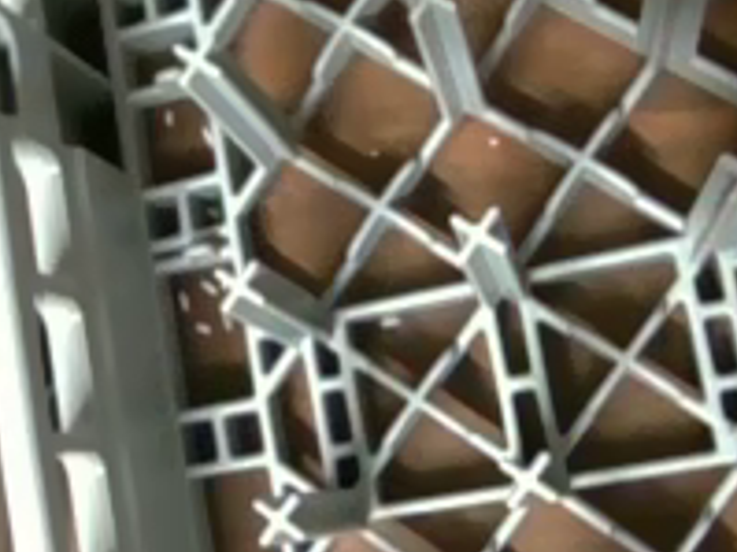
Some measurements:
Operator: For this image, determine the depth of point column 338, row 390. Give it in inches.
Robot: 13in.
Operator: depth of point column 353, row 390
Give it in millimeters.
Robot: 335mm.
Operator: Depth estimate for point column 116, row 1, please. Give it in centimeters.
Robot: 37cm.
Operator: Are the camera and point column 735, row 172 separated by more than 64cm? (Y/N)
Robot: N.
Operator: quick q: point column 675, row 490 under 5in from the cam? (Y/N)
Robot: N.
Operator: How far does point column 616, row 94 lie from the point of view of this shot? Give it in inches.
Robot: 14in.
